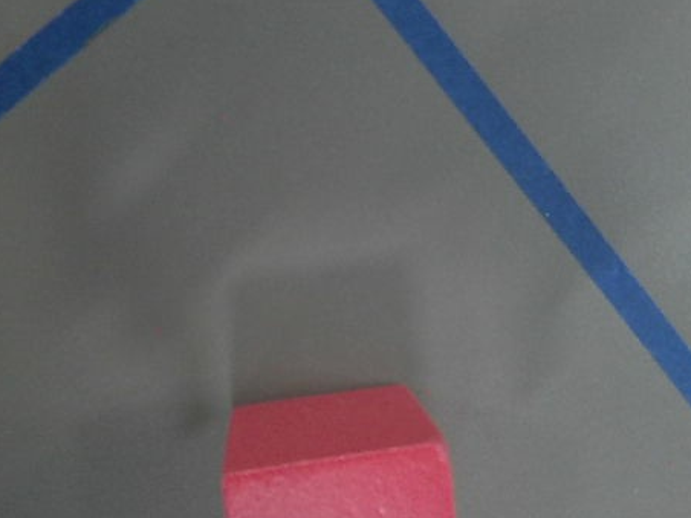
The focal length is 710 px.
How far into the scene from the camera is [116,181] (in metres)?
0.176

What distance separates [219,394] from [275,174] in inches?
2.27

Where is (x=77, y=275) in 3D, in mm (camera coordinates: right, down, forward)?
(-66, 4, 177)

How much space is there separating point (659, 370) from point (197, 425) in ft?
0.401

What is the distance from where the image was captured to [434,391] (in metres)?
0.183

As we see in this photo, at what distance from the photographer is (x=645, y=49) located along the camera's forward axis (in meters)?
0.179

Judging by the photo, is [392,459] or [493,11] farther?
[493,11]

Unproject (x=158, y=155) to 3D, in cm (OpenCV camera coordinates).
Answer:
(-4.6, -2.5, 17.6)

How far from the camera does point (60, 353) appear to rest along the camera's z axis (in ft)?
0.585

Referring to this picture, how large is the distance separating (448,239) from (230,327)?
0.060 meters

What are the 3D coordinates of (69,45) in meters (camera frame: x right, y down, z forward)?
(-0.066, -0.051, 0.173)

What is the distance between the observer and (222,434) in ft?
0.597

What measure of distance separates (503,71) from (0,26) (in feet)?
0.400

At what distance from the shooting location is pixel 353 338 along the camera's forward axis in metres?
0.181

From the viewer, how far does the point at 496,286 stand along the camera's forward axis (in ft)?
0.596

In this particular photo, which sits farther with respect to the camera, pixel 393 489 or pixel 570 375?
pixel 570 375

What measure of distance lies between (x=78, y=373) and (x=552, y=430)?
0.123 meters

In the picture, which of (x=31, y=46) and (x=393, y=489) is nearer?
(x=393, y=489)

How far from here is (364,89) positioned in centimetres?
17.6

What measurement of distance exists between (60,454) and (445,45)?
14.2 cm

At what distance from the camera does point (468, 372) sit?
0.183 metres
